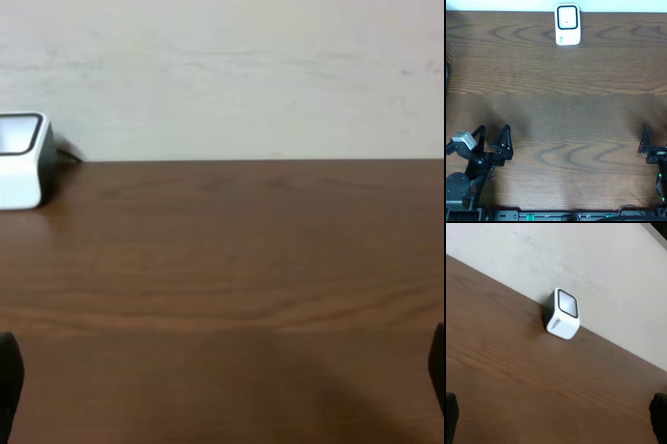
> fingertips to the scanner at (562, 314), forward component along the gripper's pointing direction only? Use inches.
16.4 inches.
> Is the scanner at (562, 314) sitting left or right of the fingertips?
Right.
